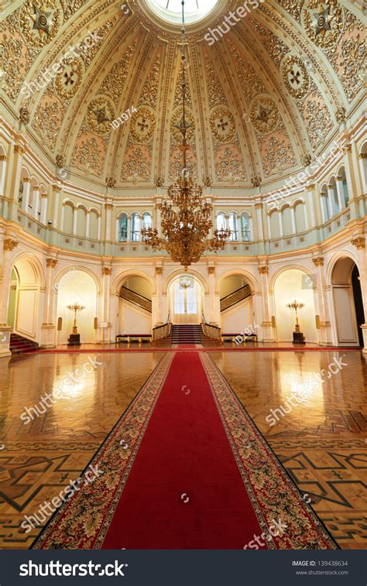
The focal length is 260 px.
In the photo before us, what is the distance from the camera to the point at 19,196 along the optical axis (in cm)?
1163

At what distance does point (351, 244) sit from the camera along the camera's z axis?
10289mm

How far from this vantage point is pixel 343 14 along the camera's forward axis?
943 cm

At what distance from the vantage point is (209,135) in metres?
16.4

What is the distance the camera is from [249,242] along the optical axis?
627 inches

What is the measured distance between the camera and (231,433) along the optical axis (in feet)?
8.81

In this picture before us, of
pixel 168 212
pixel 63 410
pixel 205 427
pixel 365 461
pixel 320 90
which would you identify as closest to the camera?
pixel 365 461

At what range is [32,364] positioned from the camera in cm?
724

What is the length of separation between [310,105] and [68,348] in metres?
16.6

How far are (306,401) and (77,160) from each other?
1640 cm

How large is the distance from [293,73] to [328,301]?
37.2 feet

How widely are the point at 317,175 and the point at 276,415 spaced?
13856mm

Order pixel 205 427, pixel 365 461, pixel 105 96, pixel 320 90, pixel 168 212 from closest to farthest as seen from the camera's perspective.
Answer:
pixel 365 461 < pixel 205 427 < pixel 168 212 < pixel 320 90 < pixel 105 96

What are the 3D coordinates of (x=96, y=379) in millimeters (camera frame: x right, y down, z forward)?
(-1764, 1756, 5258)

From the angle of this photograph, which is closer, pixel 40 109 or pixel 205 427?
pixel 205 427

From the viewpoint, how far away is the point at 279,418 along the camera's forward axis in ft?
10.2

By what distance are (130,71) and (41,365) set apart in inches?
637

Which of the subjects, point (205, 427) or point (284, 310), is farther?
point (284, 310)

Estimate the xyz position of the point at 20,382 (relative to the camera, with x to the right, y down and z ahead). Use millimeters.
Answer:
(-3210, 1754, 5113)

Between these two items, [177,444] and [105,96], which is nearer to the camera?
[177,444]

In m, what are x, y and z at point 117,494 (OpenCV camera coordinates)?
(-0.44, 1.34, 1.73)

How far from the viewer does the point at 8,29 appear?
9.27 meters

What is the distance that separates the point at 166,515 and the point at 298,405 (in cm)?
265
